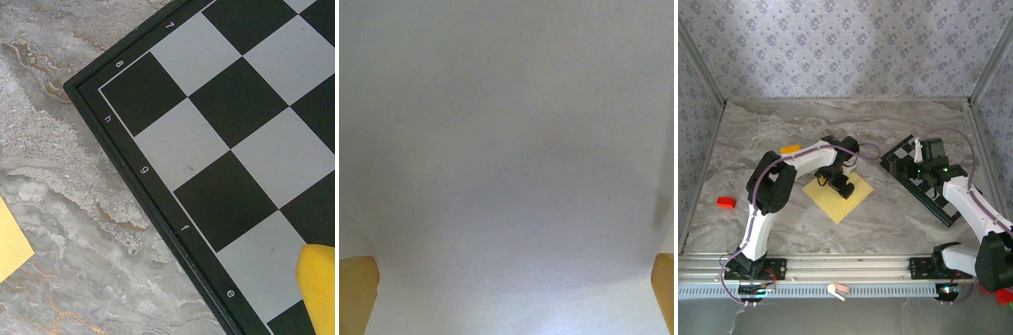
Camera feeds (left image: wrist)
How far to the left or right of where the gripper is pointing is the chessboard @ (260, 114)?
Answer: Right 6.5 centimeters
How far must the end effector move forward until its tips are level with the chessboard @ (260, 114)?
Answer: Approx. 9.3 centimeters
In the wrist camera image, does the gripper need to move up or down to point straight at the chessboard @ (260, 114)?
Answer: Up
